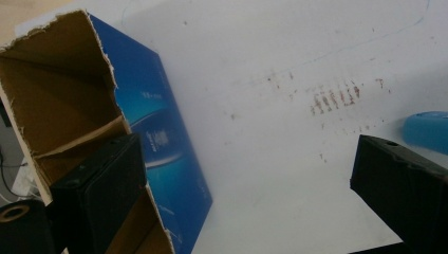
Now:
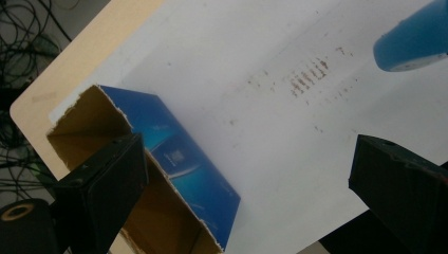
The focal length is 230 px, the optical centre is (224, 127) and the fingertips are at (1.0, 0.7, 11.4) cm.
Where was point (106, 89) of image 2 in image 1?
[96, 23]
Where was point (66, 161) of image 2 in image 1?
[11, 97]
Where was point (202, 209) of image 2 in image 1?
[170, 214]
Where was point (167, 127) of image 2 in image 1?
[159, 98]
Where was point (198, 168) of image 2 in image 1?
[179, 159]
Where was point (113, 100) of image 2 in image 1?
[102, 41]
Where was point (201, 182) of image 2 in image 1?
[177, 175]
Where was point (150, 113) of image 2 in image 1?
[144, 74]
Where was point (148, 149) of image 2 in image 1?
[130, 123]
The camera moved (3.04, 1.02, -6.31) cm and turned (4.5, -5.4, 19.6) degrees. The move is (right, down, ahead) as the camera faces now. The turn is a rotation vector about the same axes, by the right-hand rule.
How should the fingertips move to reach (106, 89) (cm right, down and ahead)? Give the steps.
Match in image 1: (96, 23)
Lens distortion: small
With the camera's turn undone = (96, 23) rotated by (-4.5, 5.4, -19.6) degrees = (103, 90)
Disparity in x = 103 − 106 = -3 px, too small to triangulate
Depth ≈ 27.9 cm
Right of the camera = (x − centre x) × depth / focal length = (106 − 224) × 27.9 / 230 = -14.3 cm
Down from the camera = (y − centre y) × depth / focal length = (89 − 127) × 27.9 / 230 = -4.6 cm
From the fingertips = (right, down, depth) − fingertips = (-14.3, -4.6, 27.9) − (1.0, 0.7, 11.4) = (-15.3, -5.3, 16.5) cm
Between the fingers? no
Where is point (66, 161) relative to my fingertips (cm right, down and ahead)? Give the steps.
Match in image 1: (11, 97)
Lens distortion: small
With the camera's turn undone = (11, 97) rotated by (-4.5, 5.4, -19.6) degrees = (52, 181)
Disparity in y = 181 − 161 = 20 px
Pixels from centre = 181 − 127 = 54 px
Depth = (focal length × move down − pixels from centre × move ahead) / disparity = (230 × 1.02 − 54 × (-6.31)) / 20 = (234.6 − (-340.74)) / 20 = 575.34 / 20 = 28.8 cm
Right of the camera ≈ -20.0 cm
Down from the camera ≈ 4.3 cm
From the fingertips = (right, down, depth) − fingertips = (-20.0, 4.3, 28.8) − (1.0, 0.7, 11.4) = (-21.0, 3.6, 17.4) cm
Between the fingers? no
